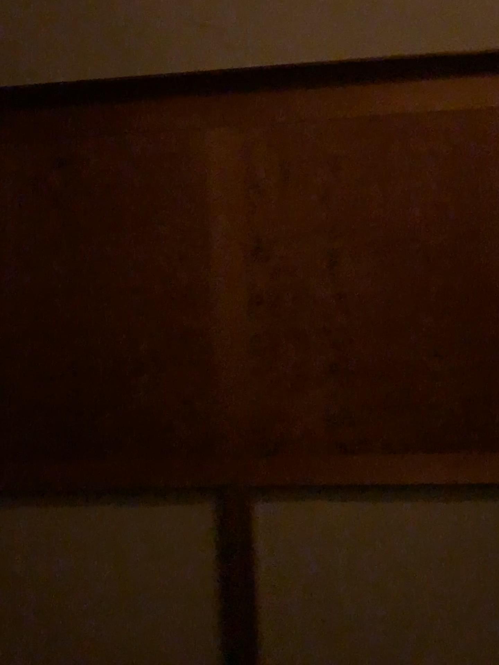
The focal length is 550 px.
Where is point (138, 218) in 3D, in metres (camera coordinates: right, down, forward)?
(-0.37, -0.36, 1.86)

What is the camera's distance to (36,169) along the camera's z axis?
1.88m

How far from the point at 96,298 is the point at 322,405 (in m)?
0.84

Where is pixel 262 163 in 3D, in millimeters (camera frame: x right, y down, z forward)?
(47, -537, 1838)

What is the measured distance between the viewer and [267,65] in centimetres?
185

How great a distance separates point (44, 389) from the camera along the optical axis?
1.88 m

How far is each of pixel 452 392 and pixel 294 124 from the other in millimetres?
1025

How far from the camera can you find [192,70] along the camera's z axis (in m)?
1.87

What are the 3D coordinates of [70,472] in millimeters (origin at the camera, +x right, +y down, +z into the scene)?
(-606, 502, 1879)

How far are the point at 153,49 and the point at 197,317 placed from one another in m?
0.93

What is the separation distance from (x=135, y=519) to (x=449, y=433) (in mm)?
1095

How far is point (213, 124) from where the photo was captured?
6.07 ft

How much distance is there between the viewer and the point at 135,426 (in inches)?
73.3

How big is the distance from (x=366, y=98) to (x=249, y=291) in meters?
0.74

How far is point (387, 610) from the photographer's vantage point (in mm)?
1847

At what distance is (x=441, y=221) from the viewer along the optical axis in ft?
5.94

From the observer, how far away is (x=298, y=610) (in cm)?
186

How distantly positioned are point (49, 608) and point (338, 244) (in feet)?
5.20
